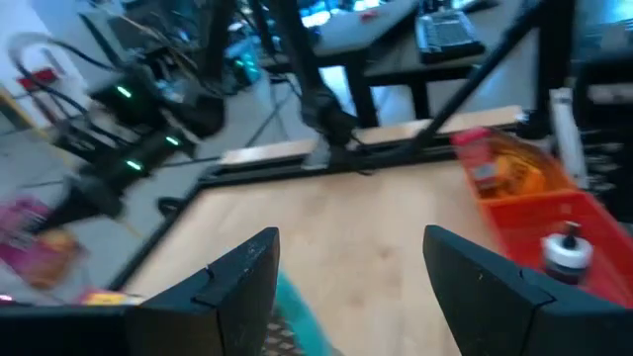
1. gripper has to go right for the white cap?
yep
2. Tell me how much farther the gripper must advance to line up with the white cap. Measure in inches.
5.4
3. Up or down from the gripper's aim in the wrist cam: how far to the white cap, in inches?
down 3.9
